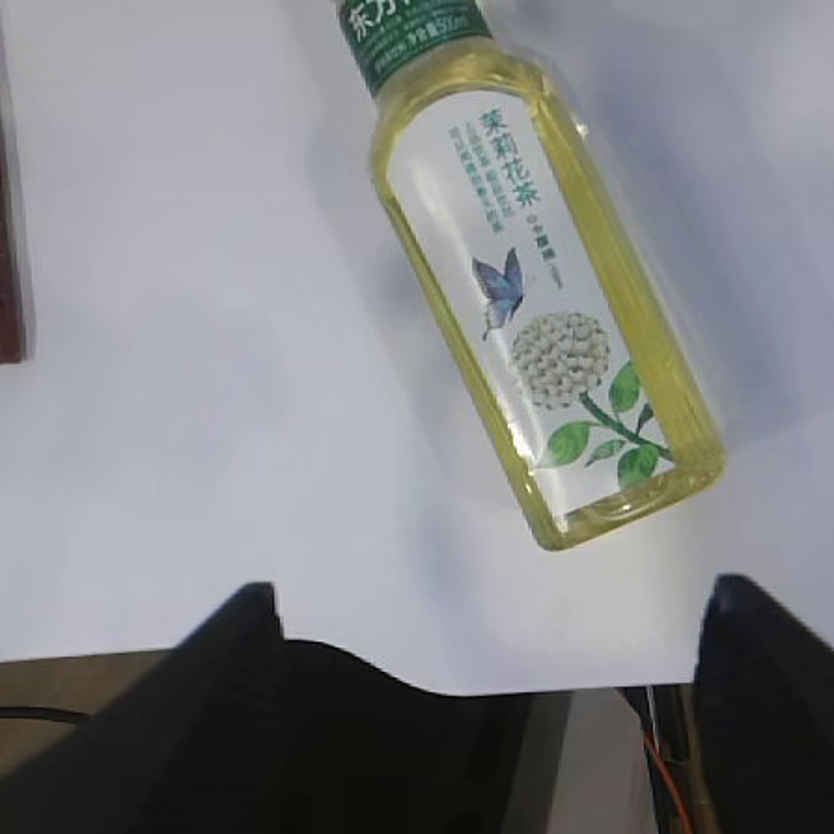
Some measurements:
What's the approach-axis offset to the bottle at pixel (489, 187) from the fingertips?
5.8 in
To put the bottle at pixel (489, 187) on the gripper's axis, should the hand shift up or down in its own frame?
up
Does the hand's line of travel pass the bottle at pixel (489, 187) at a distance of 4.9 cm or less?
yes
